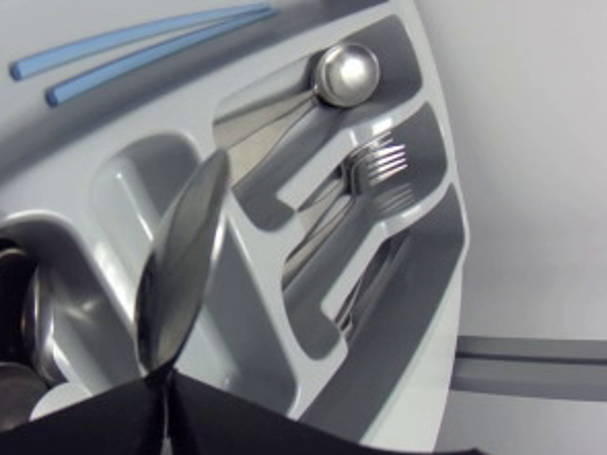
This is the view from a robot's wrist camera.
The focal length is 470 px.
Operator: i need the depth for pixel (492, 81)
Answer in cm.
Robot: Its depth is about 58.9 cm.
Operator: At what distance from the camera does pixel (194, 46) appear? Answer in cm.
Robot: Approximately 21.2 cm.
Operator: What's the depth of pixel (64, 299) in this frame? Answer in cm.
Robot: That's 13.2 cm.
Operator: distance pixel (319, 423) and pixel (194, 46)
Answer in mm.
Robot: That's roughly 208 mm.
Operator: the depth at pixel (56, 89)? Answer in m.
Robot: 0.149 m.
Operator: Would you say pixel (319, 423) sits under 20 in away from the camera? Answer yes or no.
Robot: Yes
